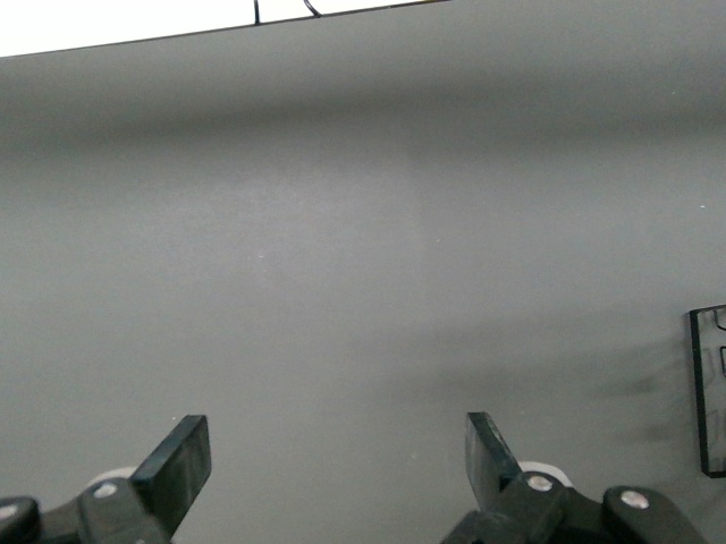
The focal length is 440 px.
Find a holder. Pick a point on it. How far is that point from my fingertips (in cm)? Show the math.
Where the fingertips would meet: at (338, 442), depth ≈ 16.4 cm
Holder: at (709, 391), depth ≈ 57.8 cm
Ahead = object depth - fingertip depth = 57.8 - 16.4 = 41.4 cm
Right of the fingertips ≈ 46.5 cm
Down from the fingertips ≈ 9.0 cm
Straight-line distance = √(ahead² + right² + down²) = √(41.4² + 46.5² + 9.0²) = 62.9 cm
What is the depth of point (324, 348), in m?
0.585
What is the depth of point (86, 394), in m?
0.594
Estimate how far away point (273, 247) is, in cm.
57.8
